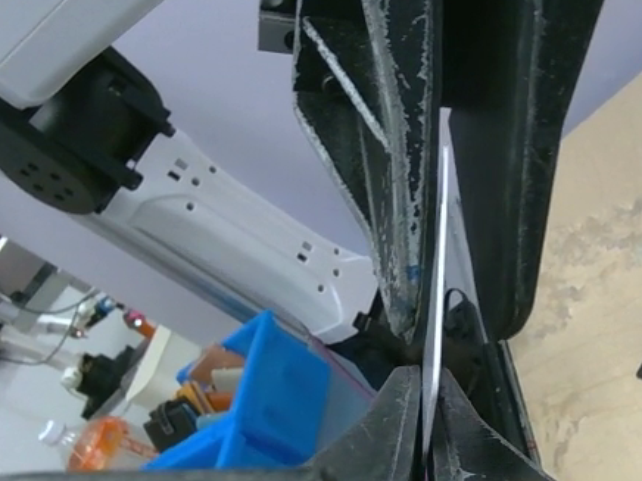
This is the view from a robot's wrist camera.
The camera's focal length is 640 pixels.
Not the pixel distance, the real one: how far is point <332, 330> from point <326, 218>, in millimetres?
roughly 339 millimetres
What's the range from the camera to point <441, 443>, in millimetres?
roughly 93 millimetres
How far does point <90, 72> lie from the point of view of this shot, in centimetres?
roughly 44.1 centimetres
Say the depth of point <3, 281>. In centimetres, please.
roughly 125.7 centimetres
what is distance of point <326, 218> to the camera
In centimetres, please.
roughly 82.4 centimetres
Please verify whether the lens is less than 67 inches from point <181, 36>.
yes
